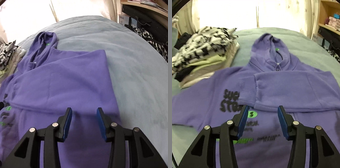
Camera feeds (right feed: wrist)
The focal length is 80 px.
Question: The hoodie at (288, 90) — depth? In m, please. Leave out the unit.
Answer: 0.219

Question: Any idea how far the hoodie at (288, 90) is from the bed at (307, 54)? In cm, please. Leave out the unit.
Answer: 34.4

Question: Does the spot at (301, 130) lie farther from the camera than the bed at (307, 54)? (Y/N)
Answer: N

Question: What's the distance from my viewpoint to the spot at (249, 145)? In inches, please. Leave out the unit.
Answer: 5.0

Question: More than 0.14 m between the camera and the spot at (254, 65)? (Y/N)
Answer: Y

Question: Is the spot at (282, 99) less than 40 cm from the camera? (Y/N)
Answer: Y

